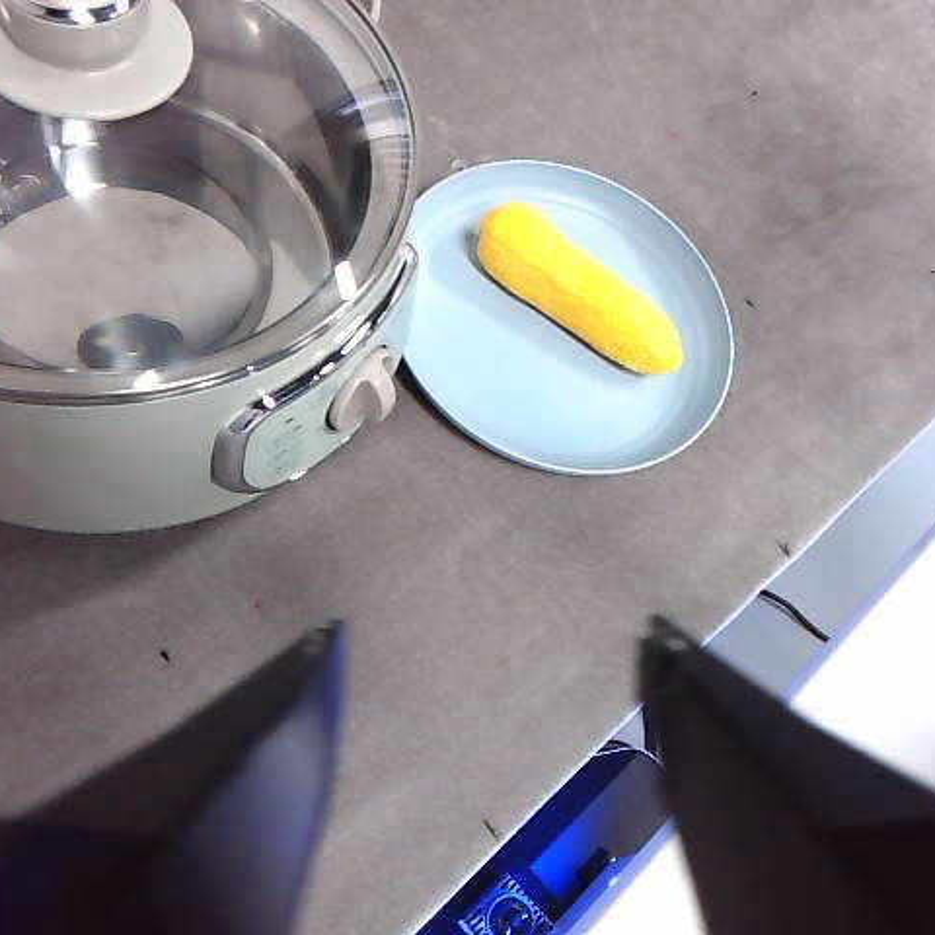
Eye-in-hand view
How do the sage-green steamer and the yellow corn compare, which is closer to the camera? sage-green steamer
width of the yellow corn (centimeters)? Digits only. 4.0
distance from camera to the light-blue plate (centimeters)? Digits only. 49.5
